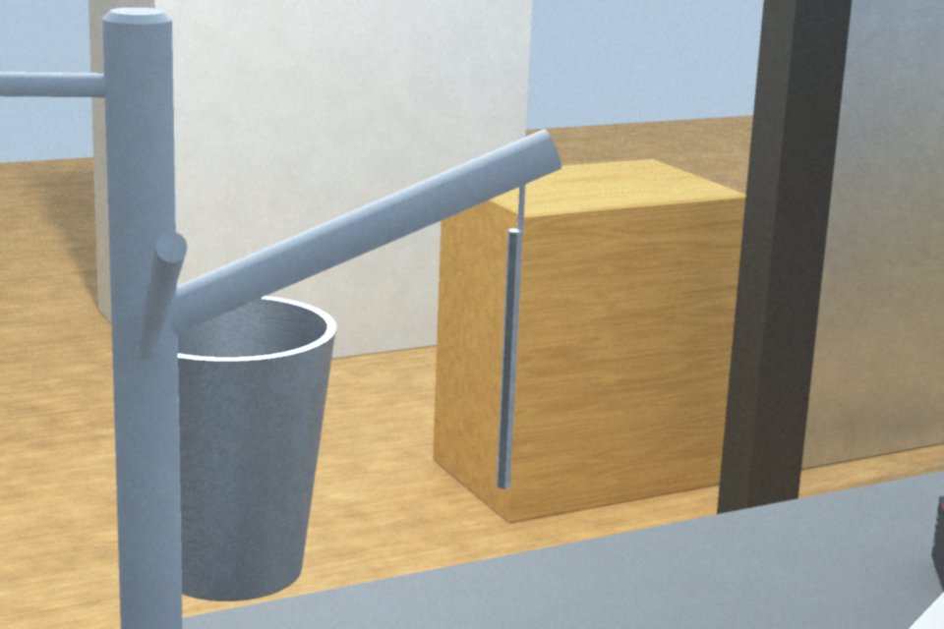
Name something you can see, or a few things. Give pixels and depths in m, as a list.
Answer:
- cup (250, 445): 0.566 m

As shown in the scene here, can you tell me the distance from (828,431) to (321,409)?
2405mm

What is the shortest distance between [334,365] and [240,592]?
2.735 metres

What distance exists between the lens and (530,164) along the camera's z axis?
44.2cm

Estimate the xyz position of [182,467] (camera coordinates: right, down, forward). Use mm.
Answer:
(-101, 53, 570)

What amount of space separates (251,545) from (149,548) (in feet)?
0.444

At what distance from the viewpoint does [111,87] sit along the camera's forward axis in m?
0.412

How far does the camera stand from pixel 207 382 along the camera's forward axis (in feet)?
1.817

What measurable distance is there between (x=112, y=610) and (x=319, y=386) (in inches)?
71.92

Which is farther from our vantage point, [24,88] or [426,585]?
[426,585]

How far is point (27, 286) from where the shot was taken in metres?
3.744

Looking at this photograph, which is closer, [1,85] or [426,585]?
[1,85]

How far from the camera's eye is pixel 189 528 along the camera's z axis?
0.580m

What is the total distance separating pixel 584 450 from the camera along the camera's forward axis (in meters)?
2.655

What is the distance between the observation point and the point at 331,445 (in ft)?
9.555

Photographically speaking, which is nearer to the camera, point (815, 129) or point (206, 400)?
point (206, 400)

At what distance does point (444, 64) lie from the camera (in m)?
3.270

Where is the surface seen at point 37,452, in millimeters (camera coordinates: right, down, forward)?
(-749, 238, 2832)
